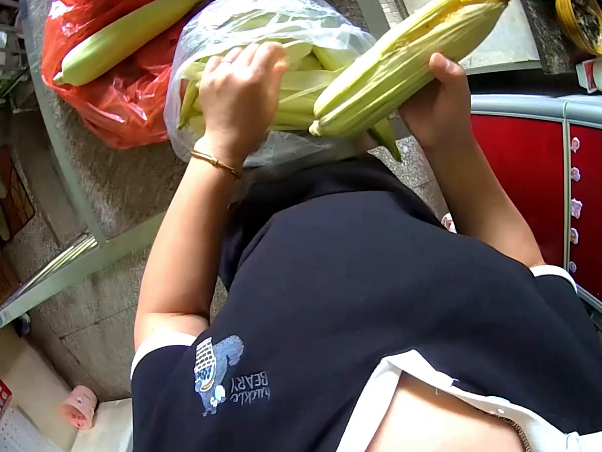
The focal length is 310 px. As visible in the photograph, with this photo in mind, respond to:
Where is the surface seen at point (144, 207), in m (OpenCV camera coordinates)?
(-0.254, -0.033, 0.454)

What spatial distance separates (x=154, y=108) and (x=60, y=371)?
6.853 ft

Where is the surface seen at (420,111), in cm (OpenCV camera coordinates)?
(11.5, -11.3, 27.0)

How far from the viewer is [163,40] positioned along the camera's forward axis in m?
0.351

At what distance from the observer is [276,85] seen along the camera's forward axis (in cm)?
29.7

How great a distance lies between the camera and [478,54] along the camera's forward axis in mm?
757

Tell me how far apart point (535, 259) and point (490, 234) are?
0.072 meters

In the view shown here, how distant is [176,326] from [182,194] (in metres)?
0.129

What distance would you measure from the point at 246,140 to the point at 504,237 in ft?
0.941

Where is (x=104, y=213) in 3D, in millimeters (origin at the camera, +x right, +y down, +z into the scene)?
(-332, -27, 447)

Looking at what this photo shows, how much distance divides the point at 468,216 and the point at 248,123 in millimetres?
241

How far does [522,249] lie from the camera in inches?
10.93

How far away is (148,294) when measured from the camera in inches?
11.03

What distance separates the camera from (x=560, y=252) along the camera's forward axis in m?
0.633

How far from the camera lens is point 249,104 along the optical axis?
0.265m

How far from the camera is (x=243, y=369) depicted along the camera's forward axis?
0.486ft

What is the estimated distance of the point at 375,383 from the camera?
14.3 centimetres
